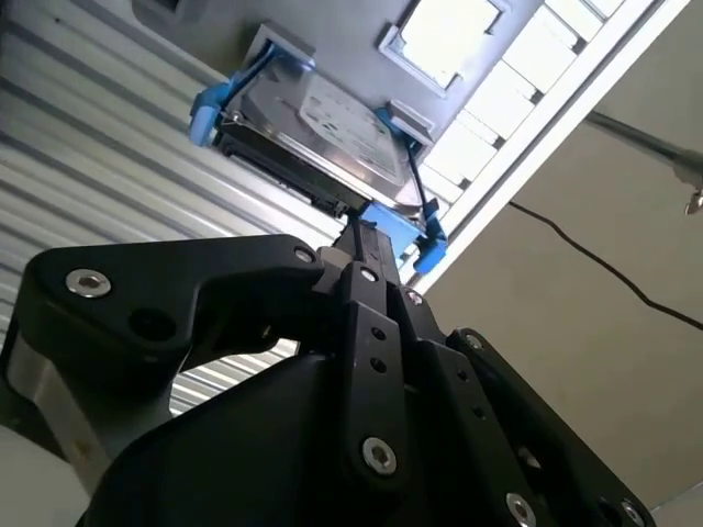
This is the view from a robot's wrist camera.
What is the depth value of the spot at pixel (x=424, y=122)?
=> 30.8cm
Need depth of the spot at pixel (x=280, y=172) from the camera.
=> 17.8cm
What's the distance from my viewpoint to the spot at pixel (x=333, y=29)?
=> 27.7cm
Camera-wise, the spot at pixel (x=146, y=346) or the spot at pixel (x=662, y=491), which is closer?
=> The spot at pixel (x=146, y=346)
Determine whether the spot at pixel (x=406, y=421) is positioned at a distance of less than 13cm from the camera.
=> Yes
From where this photo was taken, how far away is the spot at pixel (x=601, y=378)?
=> 165.7cm
how far away is the spot at pixel (x=280, y=172) from the spot at pixel (x=662, y=491)
=> 273.4cm
